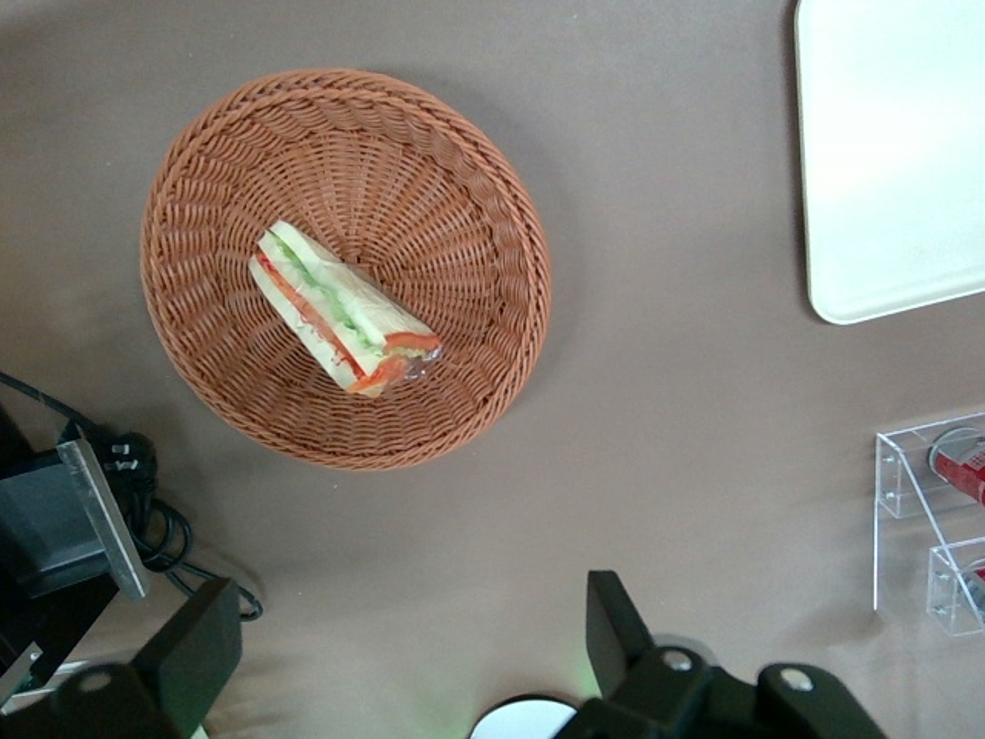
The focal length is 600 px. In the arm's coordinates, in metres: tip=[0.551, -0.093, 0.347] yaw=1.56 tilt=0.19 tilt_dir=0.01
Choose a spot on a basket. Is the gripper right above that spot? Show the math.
Basket: pixel (447, 200)
Where the gripper would land: (476, 298)
Error right in the image: about -0.020 m
Error up in the image: about 0.075 m
Image right, in the arm's axes = (cos(yaw), sin(yaw)) = (cos(1.56), sin(1.56)) = (0.011, 1.000)
Image up, in the arm's axes = (-sin(yaw), cos(yaw)) = (-1.000, 0.011)
Move = error right * image right + error up * image up = -0.020 * (0.011, 1.000) + 0.075 * (-1.000, 0.011) = (-0.075, -0.019) m
New position = tip + move = (0.551, -0.093) + (-0.075, -0.019) = (0.476, -0.112) m
Length of the move = sqrt((-0.075)^2 + (-0.019)^2) = 0.077 m
Lined up (within 0.02 m)? 0.077 >= 0.02, so no
